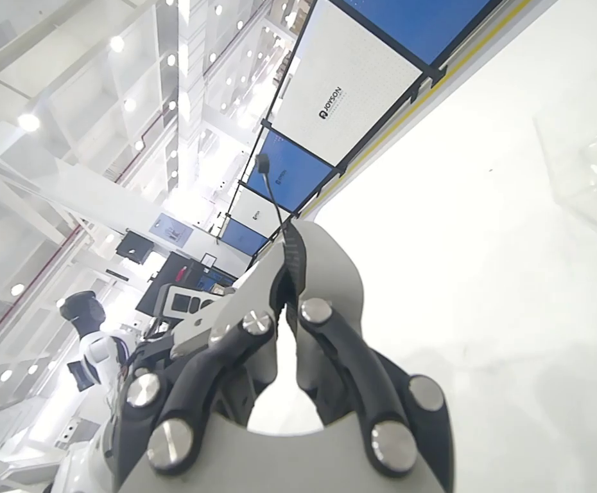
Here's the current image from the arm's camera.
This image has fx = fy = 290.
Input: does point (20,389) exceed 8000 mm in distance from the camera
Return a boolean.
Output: false
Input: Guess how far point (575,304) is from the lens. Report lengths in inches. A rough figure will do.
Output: 6 in
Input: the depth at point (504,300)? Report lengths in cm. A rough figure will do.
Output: 20 cm
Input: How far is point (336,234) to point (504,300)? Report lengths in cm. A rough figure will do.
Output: 39 cm
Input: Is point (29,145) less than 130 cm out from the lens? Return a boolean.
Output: false
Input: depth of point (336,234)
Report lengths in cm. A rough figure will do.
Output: 58 cm
